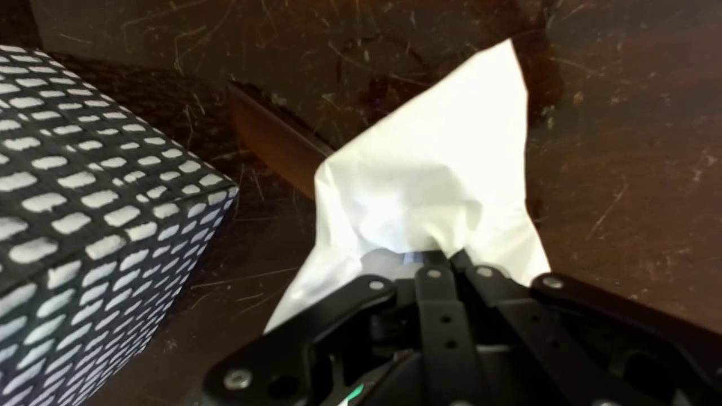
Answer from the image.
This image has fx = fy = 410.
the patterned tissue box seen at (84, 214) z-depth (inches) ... 4
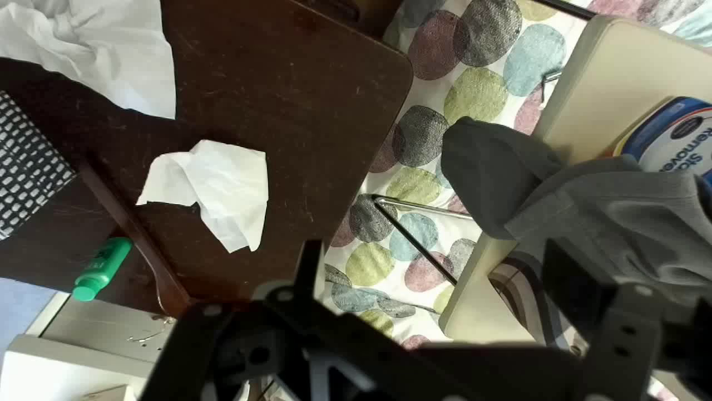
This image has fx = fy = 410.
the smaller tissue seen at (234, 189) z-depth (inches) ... 19
